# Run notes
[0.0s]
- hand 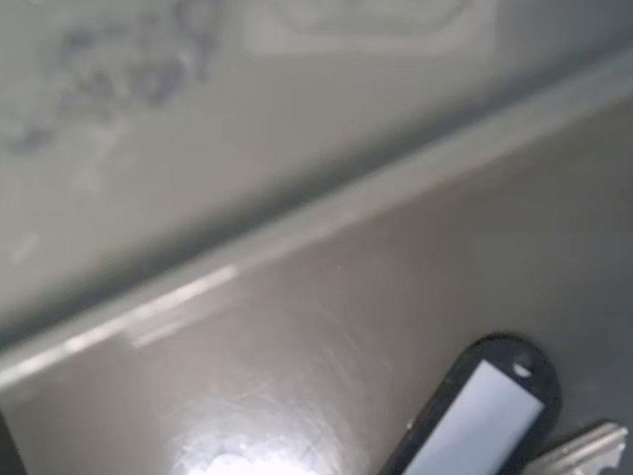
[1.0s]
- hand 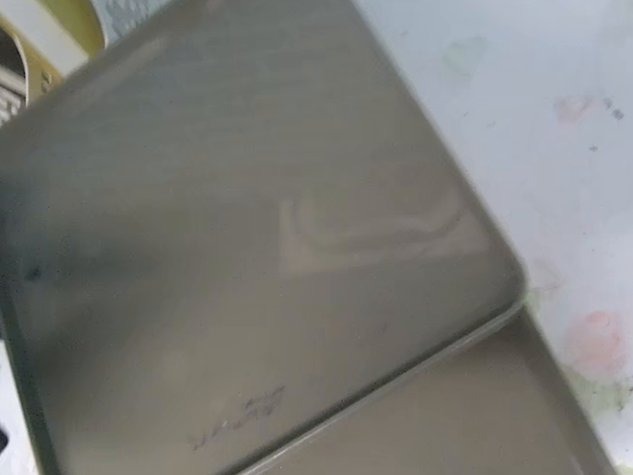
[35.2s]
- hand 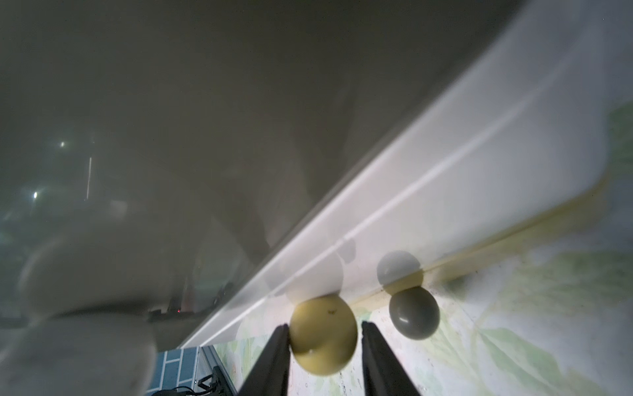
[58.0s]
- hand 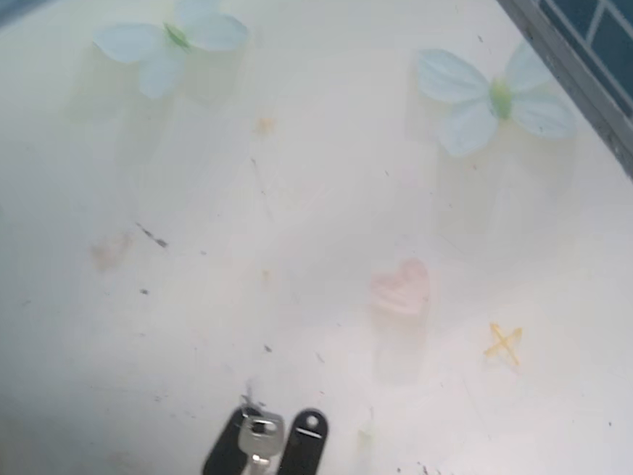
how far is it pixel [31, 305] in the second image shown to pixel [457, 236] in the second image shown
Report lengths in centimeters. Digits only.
19.0
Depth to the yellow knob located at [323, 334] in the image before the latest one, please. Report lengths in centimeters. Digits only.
8.3
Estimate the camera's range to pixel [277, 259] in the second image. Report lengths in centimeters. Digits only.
20.3
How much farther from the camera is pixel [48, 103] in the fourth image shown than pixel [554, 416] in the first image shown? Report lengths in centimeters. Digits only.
31.1
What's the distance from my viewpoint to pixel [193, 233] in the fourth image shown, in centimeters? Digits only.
33.8
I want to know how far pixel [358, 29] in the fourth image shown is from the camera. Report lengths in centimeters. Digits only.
37.9
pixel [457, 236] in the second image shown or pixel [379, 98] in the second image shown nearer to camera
pixel [457, 236] in the second image shown
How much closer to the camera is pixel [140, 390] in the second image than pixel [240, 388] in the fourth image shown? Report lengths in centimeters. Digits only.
8.9
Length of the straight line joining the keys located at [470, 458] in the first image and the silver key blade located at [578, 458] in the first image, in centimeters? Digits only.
2.3
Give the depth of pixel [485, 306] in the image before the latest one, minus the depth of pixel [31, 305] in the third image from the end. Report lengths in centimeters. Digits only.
-9.3
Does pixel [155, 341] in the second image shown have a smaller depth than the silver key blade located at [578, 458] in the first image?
nope
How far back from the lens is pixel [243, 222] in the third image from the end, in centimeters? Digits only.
21.4
